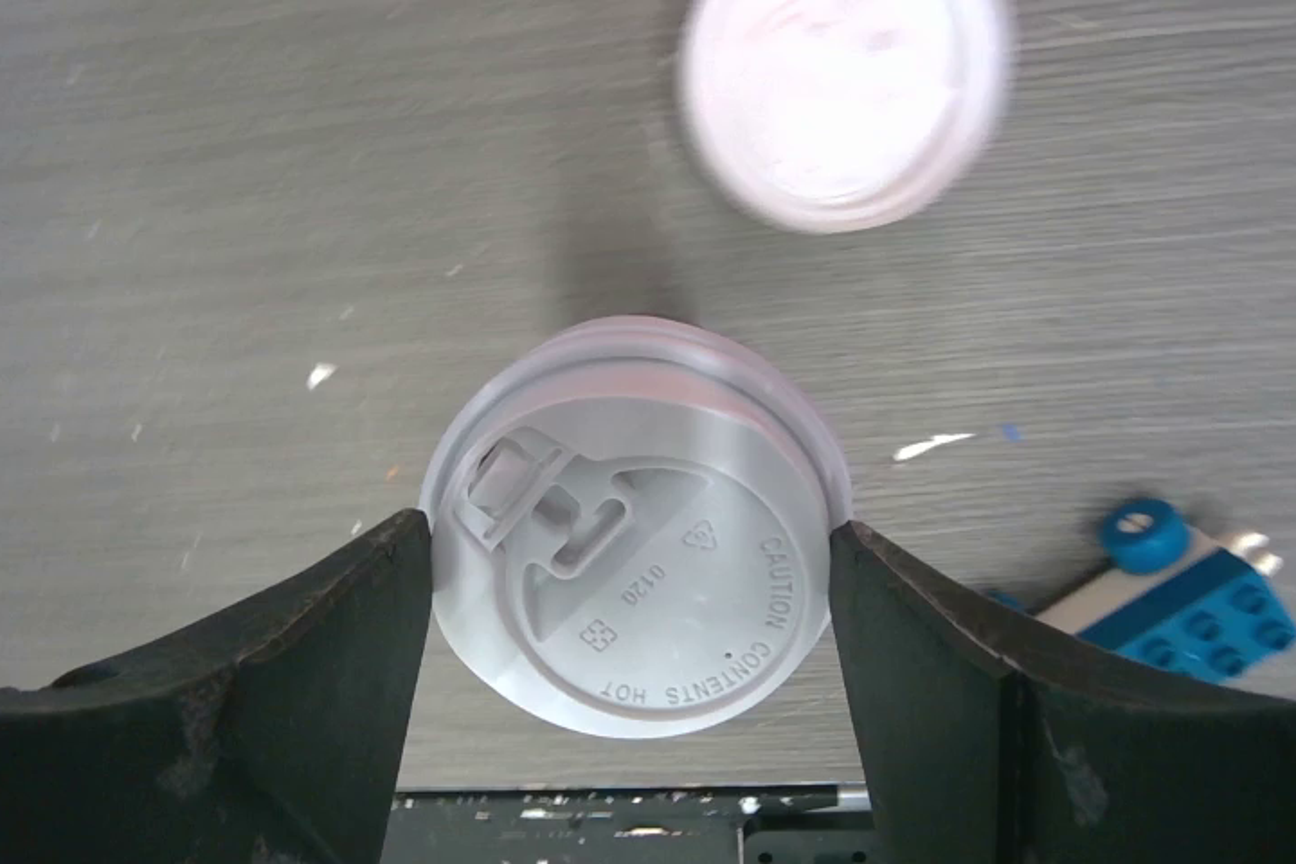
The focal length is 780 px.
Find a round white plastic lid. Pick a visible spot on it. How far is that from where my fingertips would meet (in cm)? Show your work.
Where the fingertips would meet: at (631, 536), depth: about 14.9 cm
Round white plastic lid: at (638, 494), depth: about 14.3 cm
Ahead = object depth - fingertip depth = 14.3 - 14.9 = -0.6 cm
Right of the fingertips: about 0.1 cm
Down from the fingertips: about -0.8 cm
Distance = sqrt(ahead^2 + right^2 + down^2) = sqrt((-0.6)^2 + 0.1^2 + (-0.8)^2) = 1.0 cm
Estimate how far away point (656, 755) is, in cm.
33.9
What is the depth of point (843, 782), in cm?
33.6
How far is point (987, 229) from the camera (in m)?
0.269
